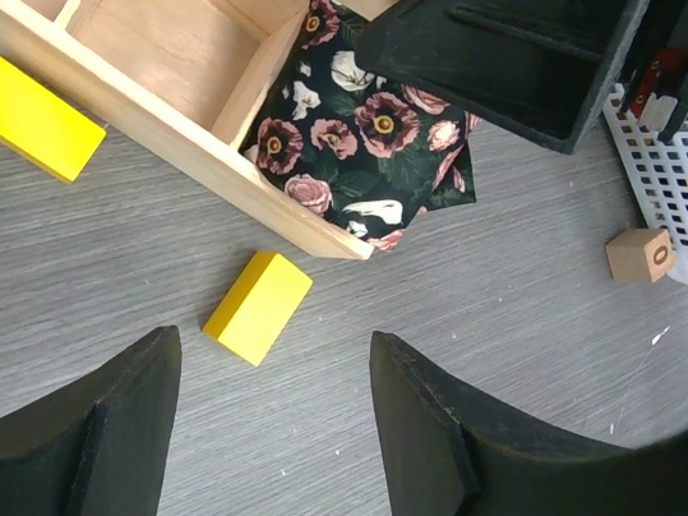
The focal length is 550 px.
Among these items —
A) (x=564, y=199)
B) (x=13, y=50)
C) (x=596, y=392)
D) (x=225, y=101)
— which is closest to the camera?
(x=13, y=50)

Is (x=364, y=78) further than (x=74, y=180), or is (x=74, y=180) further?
(x=74, y=180)

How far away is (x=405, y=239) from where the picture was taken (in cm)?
33.3

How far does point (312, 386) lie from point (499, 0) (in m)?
0.211

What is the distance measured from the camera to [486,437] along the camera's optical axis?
2.94 inches

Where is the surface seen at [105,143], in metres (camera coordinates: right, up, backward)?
(-0.108, 0.052, -0.239)

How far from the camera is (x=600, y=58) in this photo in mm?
146

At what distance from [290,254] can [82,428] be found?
21.8 centimetres

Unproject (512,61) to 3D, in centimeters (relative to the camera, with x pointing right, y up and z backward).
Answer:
(4.7, 5.5, -16.2)

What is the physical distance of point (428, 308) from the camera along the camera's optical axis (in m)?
0.345

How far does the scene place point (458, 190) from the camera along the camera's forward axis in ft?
0.791

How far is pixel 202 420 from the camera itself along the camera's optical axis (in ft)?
0.883

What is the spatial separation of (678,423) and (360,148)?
17.49 inches

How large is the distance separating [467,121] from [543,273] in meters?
0.220

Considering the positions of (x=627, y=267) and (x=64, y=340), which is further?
(x=627, y=267)

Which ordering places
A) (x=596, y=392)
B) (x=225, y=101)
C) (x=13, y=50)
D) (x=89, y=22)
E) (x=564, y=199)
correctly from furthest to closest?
(x=596, y=392) → (x=564, y=199) → (x=225, y=101) → (x=89, y=22) → (x=13, y=50)

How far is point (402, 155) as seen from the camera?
0.208m

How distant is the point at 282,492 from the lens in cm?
29.5

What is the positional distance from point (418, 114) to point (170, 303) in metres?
0.143

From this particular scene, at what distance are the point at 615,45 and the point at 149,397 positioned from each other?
0.132 m

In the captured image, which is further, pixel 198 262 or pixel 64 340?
pixel 198 262

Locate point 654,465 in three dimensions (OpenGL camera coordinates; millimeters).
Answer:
(23, -16, -44)

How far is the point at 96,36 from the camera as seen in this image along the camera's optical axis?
0.233 m
